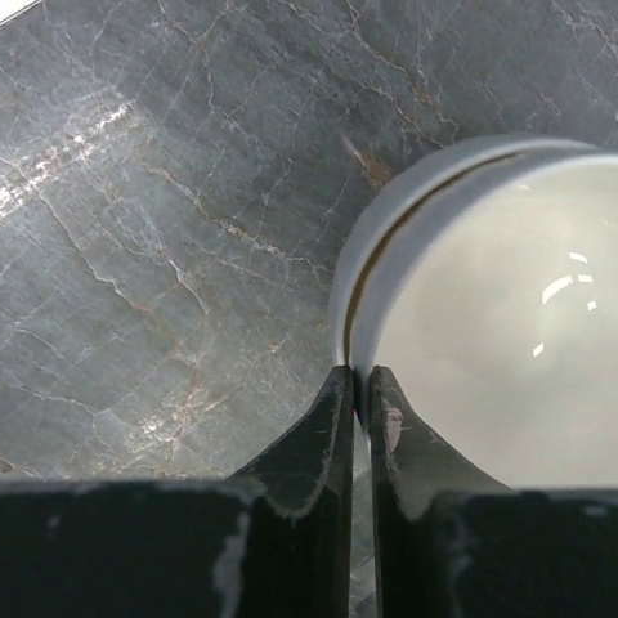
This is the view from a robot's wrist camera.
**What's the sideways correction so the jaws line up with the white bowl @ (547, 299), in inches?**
right 2.3

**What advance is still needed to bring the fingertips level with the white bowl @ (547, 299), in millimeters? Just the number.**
33

